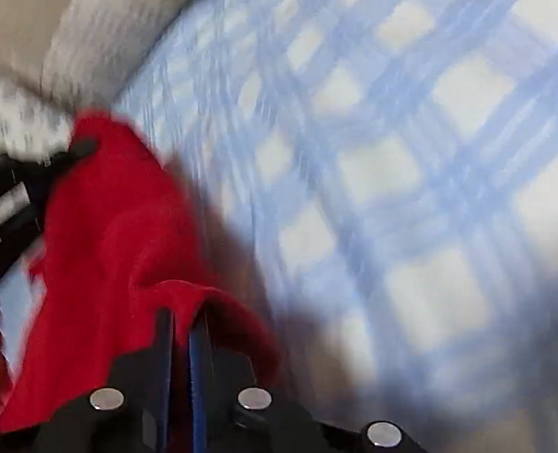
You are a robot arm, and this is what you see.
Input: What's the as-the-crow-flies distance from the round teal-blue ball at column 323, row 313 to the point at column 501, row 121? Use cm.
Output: I'd need a view that shows the round teal-blue ball, and this one doesn't.
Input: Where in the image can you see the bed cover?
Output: column 487, row 99
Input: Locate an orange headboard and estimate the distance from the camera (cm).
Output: I can't answer that: there isn't an orange headboard in the photo.
